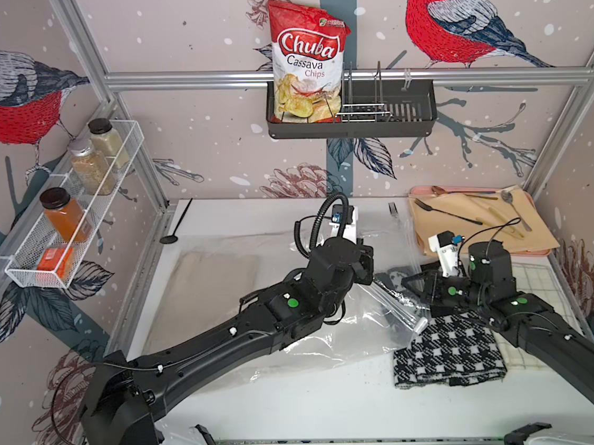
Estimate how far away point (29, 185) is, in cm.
74.6
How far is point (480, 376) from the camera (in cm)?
83.7
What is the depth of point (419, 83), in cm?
94.2
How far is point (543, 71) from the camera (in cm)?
96.8
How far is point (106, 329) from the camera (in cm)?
98.0
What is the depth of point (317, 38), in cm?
78.7
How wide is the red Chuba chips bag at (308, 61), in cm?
15.7
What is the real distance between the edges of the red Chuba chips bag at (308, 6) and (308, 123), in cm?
23.7
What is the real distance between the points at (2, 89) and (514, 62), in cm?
110.4
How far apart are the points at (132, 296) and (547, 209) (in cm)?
125.4
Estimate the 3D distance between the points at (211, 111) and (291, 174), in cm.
30.4
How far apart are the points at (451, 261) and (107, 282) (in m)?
0.850
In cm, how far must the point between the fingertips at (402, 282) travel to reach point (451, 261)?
11.7
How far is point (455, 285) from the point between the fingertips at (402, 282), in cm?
13.0
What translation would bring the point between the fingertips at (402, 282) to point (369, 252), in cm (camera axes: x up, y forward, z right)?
7.3, -17.1, -9.0
